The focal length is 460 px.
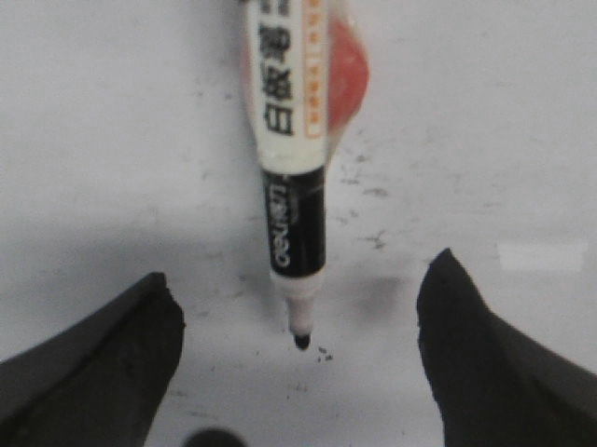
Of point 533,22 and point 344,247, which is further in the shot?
point 344,247

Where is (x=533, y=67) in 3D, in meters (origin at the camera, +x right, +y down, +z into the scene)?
(0.057, -0.033, 0.113)

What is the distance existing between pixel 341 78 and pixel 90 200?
0.088m

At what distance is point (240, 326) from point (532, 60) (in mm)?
121

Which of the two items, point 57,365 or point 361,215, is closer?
point 57,365

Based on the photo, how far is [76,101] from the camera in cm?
12.7

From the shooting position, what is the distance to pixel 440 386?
101 millimetres

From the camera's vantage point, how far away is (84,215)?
0.474 feet

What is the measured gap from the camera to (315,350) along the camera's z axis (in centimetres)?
16.5

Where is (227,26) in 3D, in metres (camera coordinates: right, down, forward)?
(-0.018, -0.044, 0.114)

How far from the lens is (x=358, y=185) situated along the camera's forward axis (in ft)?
0.435

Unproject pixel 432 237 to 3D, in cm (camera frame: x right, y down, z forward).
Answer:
(4.0, 1.1, 13.9)

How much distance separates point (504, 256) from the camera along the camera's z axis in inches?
5.51

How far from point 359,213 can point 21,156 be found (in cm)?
10.1

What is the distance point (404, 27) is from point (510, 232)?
68mm

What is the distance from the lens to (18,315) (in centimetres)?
16.7

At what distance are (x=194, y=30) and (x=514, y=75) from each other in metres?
0.081

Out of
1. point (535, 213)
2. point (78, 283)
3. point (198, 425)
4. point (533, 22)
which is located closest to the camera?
point (533, 22)

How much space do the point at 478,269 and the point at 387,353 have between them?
0.148 feet

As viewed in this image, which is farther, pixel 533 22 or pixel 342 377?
pixel 342 377

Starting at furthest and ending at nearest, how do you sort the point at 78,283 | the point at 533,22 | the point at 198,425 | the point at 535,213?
the point at 198,425
the point at 78,283
the point at 535,213
the point at 533,22

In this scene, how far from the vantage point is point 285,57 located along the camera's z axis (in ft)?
0.298

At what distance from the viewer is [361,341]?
16.1 cm
